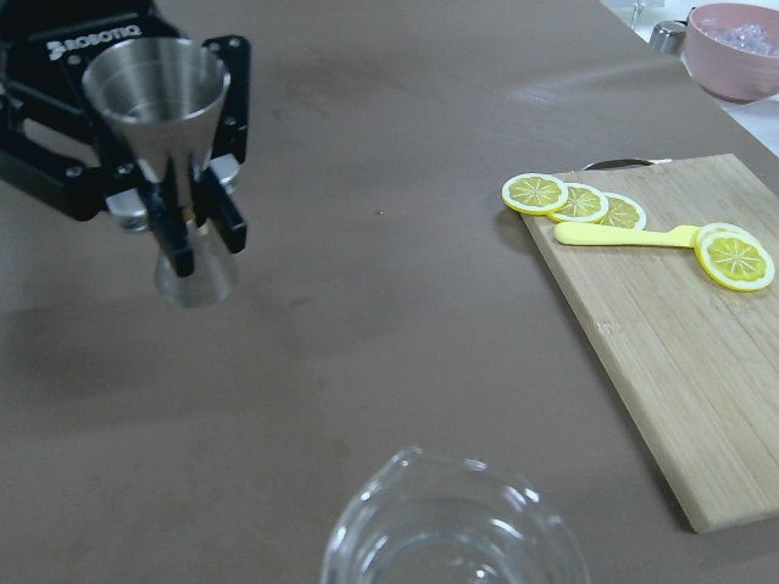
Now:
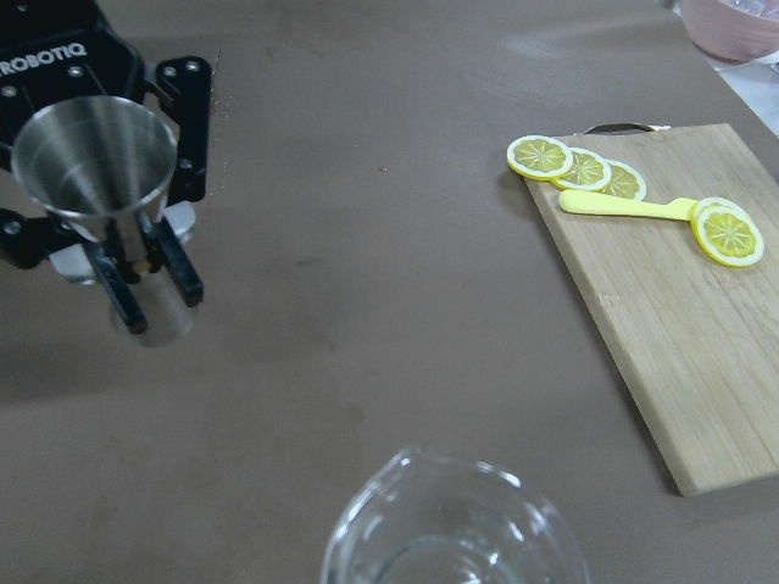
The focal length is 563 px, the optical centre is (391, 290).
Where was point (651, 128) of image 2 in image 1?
[651, 162]
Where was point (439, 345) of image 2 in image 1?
[430, 378]
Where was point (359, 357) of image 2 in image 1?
[347, 392]
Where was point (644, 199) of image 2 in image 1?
[644, 228]
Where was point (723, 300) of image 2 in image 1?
[733, 325]
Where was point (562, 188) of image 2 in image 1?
[558, 221]
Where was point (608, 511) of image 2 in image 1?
[612, 550]
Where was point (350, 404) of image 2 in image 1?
[336, 438]
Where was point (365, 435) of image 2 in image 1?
[349, 470]
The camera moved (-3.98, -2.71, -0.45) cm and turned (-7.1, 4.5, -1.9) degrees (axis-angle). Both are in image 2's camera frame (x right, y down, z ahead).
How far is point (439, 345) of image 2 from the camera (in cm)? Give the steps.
Match in image 1: (430, 378)
Lens distortion: small
With the camera's turn undone = (430, 378) rotated by (7.1, -4.5, 1.9) degrees = (384, 308)
Parallax in x = 384 - 439 = -55 px
Pixels from centre = 384 - 391 = -7 px
Depth = (focal length × move right - pixels from centre × move ahead) / parallax = (563 × (-3.98) - (-7) × (-0.45)) / (-55) = (-2240.74 - 3.15) / (-55) = -2243.89 / (-55) = 40.8 cm
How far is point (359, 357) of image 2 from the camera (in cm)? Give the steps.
Match in image 1: (347, 392)
Lens distortion: small
With the camera's turn undone = (347, 392) rotated by (7.1, -4.5, 1.9) degrees = (301, 320)
Parallax in x = 301 - 359 = -58 px
Pixels from centre = 301 - 391 = -90 px
Depth = (focal length × move right - pixels from centre × move ahead) / parallax = (563 × (-3.98) - (-90) × (-0.45)) / (-58) = (-2240.74 - 40.5) / (-58) = -2281.24 / (-58) = 39.3 cm
